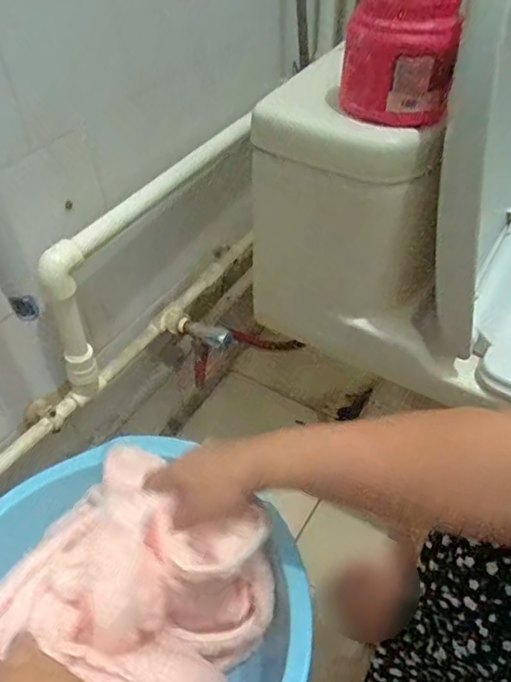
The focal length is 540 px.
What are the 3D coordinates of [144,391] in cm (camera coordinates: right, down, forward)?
(-17.9, 8.1, 88.1)

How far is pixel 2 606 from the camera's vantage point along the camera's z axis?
0.46m

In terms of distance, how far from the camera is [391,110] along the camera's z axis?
1.623 feet

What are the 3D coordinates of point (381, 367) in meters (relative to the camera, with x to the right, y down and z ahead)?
(0.154, 0.032, 0.660)

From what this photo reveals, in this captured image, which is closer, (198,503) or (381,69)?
(198,503)

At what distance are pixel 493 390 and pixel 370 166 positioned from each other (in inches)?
10.78

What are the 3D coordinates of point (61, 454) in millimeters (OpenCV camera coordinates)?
(-294, 172, 827)

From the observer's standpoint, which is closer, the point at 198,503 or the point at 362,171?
the point at 198,503

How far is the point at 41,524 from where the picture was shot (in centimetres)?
57.4

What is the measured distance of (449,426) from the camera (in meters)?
0.36

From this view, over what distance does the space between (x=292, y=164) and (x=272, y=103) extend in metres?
0.06

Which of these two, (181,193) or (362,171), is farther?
(181,193)

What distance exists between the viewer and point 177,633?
518 mm

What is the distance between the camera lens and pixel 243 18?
0.83m

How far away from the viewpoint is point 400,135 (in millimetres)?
502

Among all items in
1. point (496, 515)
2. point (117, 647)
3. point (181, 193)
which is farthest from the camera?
point (181, 193)

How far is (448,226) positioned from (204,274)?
44.9 cm

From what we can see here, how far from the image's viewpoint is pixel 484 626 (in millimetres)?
407

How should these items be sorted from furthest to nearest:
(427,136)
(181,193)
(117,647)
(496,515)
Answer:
(181,193), (427,136), (117,647), (496,515)

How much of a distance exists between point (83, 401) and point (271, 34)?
2.071 feet

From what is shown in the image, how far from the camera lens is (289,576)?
0.48 metres

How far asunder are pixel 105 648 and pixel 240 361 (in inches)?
29.21

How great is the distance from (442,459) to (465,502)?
0.03 meters
